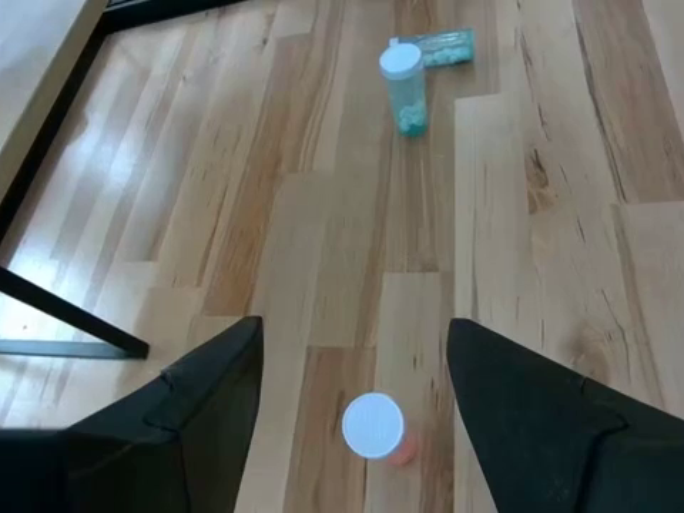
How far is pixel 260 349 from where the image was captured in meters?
0.097

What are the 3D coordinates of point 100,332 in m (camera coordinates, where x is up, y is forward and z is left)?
(-0.046, 0.272, 0.146)

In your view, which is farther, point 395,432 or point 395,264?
point 395,264

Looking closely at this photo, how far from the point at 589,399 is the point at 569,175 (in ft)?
0.847

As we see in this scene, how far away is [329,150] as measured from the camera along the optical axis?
0.359m

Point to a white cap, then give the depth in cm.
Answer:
[372,426], 19.2 cm

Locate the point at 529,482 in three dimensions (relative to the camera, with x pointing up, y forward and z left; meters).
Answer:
(-0.036, 0.075, -0.030)

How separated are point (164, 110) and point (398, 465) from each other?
0.385 meters

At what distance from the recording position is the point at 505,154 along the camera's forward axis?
12.35 inches

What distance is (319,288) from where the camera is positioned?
0.302 metres

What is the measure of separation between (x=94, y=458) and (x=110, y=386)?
31.3 cm

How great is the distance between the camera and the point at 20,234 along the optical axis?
41.5cm

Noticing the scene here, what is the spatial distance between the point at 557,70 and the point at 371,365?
9.80 inches

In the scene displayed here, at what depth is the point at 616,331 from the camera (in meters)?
0.243

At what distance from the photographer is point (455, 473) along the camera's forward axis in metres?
0.230

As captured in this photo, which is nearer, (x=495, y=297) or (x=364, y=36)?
(x=495, y=297)

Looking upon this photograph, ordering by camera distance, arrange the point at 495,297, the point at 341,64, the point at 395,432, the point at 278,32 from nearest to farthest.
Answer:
the point at 395,432 → the point at 495,297 → the point at 341,64 → the point at 278,32

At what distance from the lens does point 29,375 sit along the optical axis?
13.10 inches
